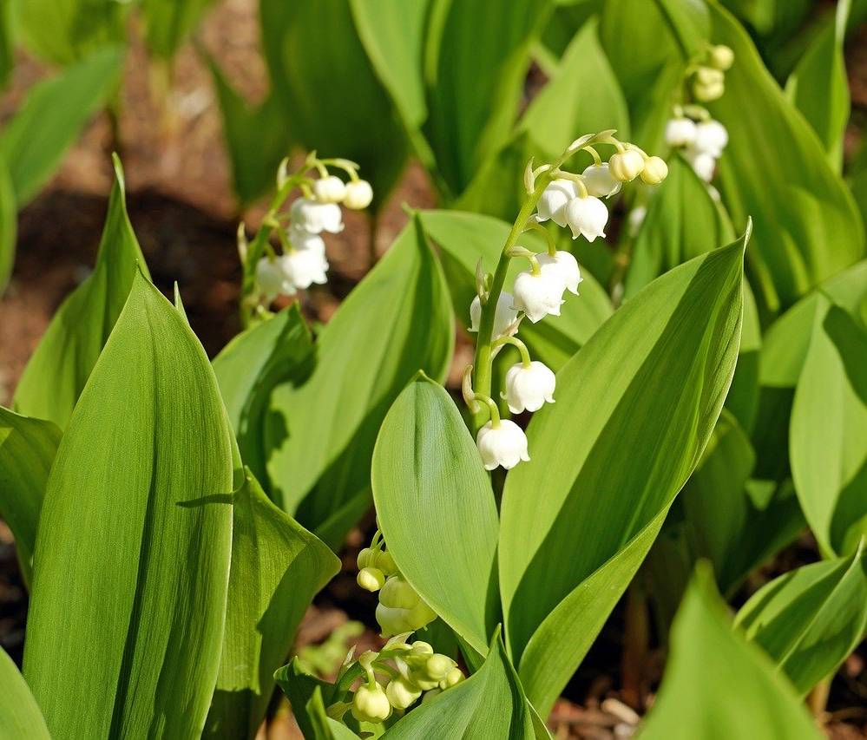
Question: Which is farther from the spot the photo was taken from, the cluster of white blooms at (308, 237) or the white bell-shaped flower at (538, 294)?
Answer: The cluster of white blooms

Question: does the broad green leaf at (617, 441) exceed 6 inches in distance from the camera
Answer: Yes

Question: distance from camera to the flower cluster at (544, 282)?
Answer: 9.9 inches

Question: Which lies at a shorter distance from the camera: point (162, 573) or point (840, 380)?
Answer: Point (162, 573)

